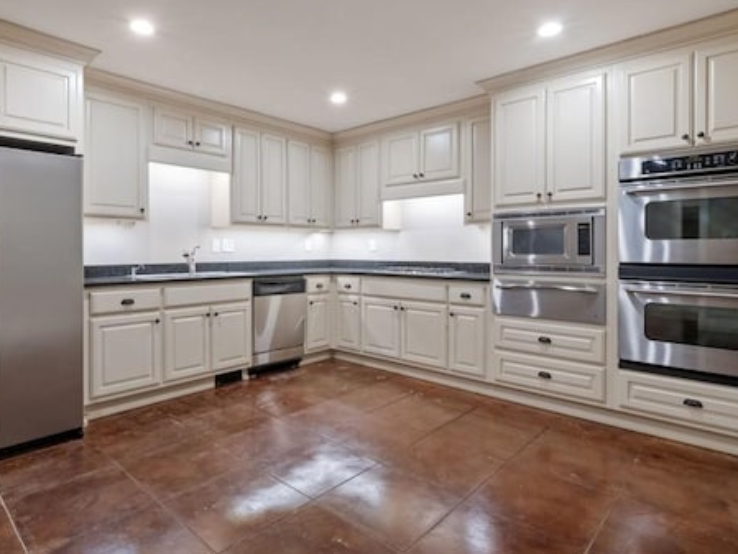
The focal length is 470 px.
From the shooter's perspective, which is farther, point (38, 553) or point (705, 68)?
point (705, 68)

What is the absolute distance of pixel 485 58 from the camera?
318cm

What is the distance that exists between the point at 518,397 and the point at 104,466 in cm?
282

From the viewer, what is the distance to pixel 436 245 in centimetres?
471

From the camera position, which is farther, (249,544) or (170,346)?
(170,346)

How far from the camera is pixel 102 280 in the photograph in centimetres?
312

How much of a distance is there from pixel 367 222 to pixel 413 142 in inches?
37.4

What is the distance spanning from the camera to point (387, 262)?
5.11 m

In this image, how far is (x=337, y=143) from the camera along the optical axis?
16.9ft

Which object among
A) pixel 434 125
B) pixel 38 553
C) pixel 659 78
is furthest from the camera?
pixel 434 125

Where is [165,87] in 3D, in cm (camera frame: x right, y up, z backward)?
(-165, 152, -356)

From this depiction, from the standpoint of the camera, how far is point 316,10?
2485mm

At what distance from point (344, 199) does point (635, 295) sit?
2.99 m

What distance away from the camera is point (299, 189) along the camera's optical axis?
15.9 ft

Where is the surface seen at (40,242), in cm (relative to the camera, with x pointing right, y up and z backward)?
(-191, 20, -255)

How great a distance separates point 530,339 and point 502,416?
1.96 feet

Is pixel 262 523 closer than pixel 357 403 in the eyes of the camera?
Yes

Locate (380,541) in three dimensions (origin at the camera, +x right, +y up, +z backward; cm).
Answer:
(4, -104, -190)

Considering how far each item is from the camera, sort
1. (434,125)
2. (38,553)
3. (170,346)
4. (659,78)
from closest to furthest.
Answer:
(38,553), (659,78), (170,346), (434,125)

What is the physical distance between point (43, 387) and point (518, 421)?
2.99m

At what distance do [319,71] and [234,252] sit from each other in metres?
2.05

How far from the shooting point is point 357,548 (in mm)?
1856

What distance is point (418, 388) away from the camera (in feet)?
12.9
